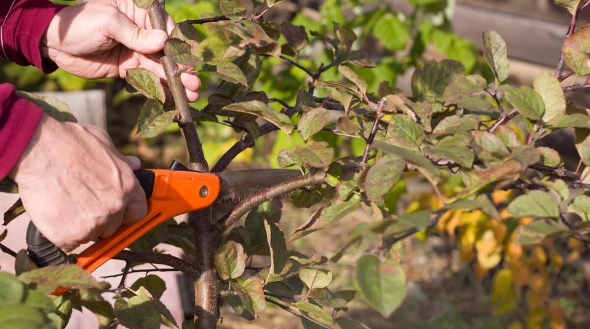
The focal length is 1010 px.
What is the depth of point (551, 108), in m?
0.85
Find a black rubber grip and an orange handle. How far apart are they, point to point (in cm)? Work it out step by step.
Black rubber grip: pixel (55, 253), depth ≈ 86.7 cm
Orange handle: pixel (159, 212), depth ≈ 94.0 cm
Offset across the image ≈ 8.6 cm
Depth offset = 94.0 - 86.7 = 7.3 cm
Straight-line distance = √(offset across the image² + depth offset²) = √(8.6² + 7.3²) = 11.3 cm
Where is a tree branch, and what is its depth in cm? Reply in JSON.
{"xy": [267, 197], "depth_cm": 91.5}
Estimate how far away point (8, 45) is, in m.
1.12
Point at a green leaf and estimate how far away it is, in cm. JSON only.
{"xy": [59, 277], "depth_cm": 76.6}
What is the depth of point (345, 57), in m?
1.09
